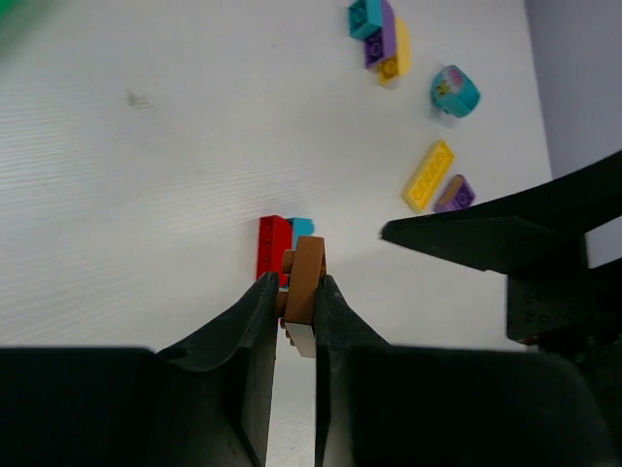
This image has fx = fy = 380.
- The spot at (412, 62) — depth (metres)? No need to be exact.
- 0.45 m
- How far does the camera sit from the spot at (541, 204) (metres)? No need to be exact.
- 0.16 m
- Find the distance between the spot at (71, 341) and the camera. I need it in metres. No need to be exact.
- 0.27 m
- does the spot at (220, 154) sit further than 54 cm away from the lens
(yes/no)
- no
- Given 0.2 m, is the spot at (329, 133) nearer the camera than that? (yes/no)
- no
